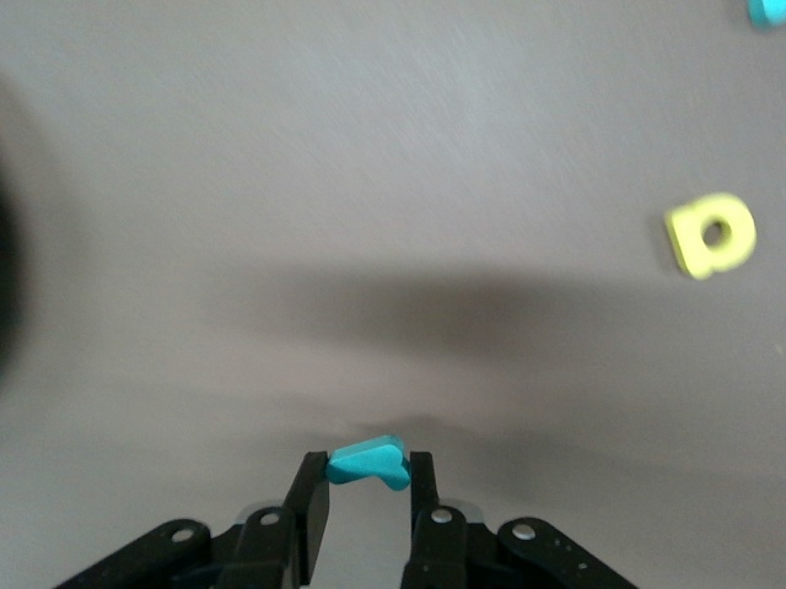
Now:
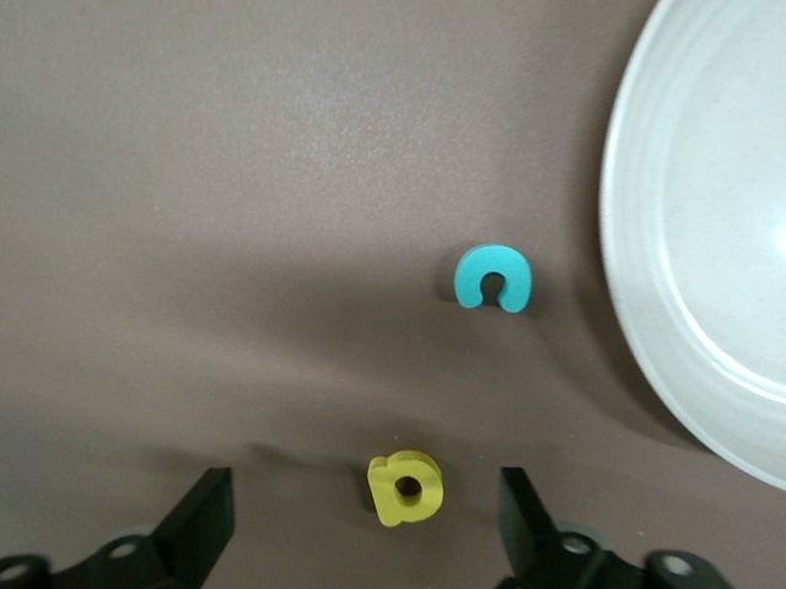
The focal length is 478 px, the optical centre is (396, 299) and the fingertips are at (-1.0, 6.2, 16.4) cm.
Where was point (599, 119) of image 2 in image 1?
out of view
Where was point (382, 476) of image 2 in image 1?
[688, 221]
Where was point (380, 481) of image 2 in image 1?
[686, 226]
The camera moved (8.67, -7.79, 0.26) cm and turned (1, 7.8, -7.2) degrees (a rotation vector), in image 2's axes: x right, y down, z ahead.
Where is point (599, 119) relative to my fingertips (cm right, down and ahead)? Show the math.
In image 1: out of view, so can't triangulate
Depth by eye: about 15.3 cm
Right of the camera = (x - centre x) * depth / focal length = (599 - 396) * 15.3 / 478 = 6.5 cm
Down from the camera = (y - centre y) * depth / focal length = (119 - 299) * 15.3 / 478 = -5.8 cm
Offset = (right, down, depth) - fingertips = (6.5, -5.8, 15.3) - (-1.0, 6.2, 16.4) = (7.5, -12.0, -1.1) cm
Between the fingers? no
